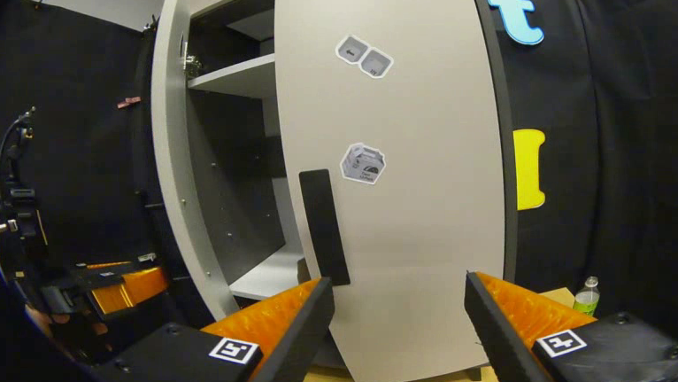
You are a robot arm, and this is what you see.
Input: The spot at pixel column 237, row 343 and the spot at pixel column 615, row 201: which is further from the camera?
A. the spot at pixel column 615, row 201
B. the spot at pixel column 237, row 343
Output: A. the spot at pixel column 615, row 201
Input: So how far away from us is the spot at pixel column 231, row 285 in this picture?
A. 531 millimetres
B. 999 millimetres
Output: A. 531 millimetres
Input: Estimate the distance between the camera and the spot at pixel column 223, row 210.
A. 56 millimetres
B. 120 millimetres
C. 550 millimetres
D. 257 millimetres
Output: C. 550 millimetres
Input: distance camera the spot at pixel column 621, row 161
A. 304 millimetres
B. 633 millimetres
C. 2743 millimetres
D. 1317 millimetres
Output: B. 633 millimetres
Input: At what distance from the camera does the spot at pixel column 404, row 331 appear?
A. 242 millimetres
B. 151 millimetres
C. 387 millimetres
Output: C. 387 millimetres
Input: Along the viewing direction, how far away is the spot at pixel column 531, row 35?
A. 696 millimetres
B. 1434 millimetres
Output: A. 696 millimetres
